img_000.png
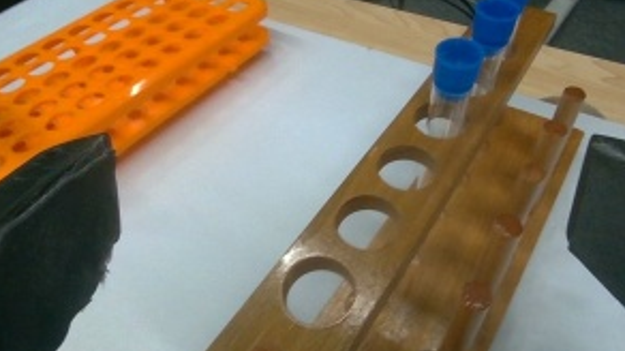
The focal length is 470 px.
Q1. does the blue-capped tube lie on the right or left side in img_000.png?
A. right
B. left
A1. A. right

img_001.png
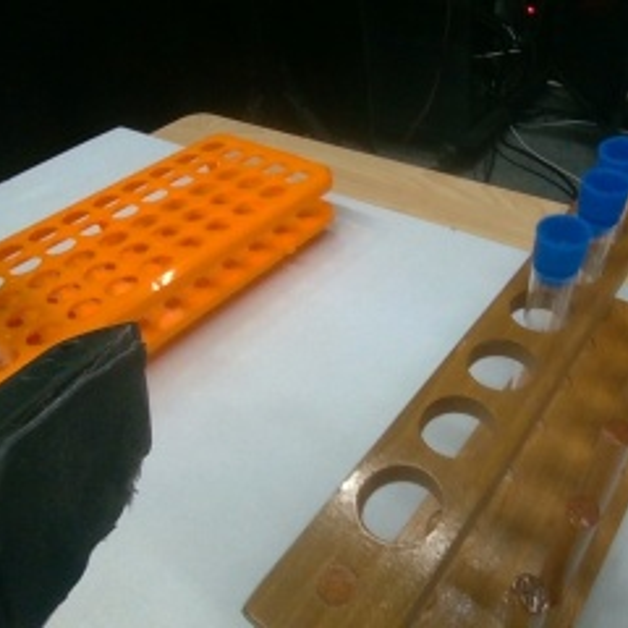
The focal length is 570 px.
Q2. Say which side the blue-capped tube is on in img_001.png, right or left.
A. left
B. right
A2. B. right

